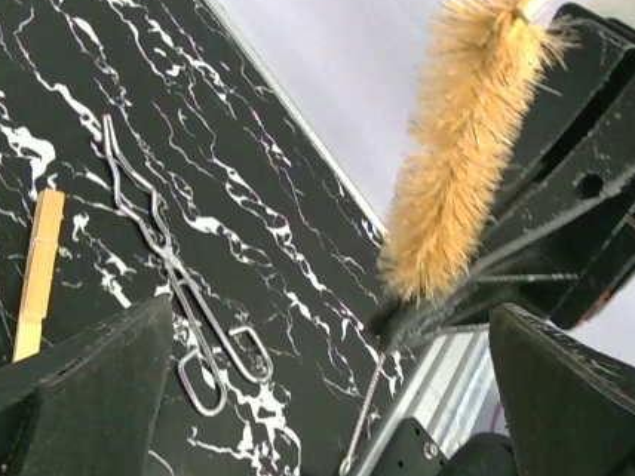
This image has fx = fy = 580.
please estimate depth for the point at 12,307
Measure in mm. Tell me briefly.
The point at 12,307 sits about 364 millimeters away.
Which is farther away in this picture, the point at 272,239 or the point at 580,141? Tell me briefly.
That would be the point at 272,239.
How far from the camera would you say the point at 491,334 is, in mm? Tell me briefly.
149 millimeters or so.
Estimate depth: the point at 177,165. Measure in mm. Tell me briefly.
489 millimeters from the camera.
